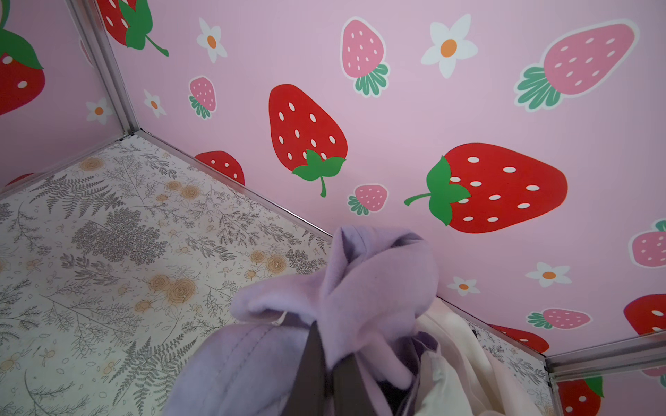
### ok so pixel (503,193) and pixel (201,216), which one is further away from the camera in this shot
Pixel (201,216).

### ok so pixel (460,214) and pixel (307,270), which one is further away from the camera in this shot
Pixel (307,270).

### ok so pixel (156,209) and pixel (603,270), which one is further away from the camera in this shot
Pixel (156,209).

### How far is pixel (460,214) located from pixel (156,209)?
61.7 cm.

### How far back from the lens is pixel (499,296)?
49.2 cm.

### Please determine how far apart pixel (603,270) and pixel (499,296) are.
16.5 cm.

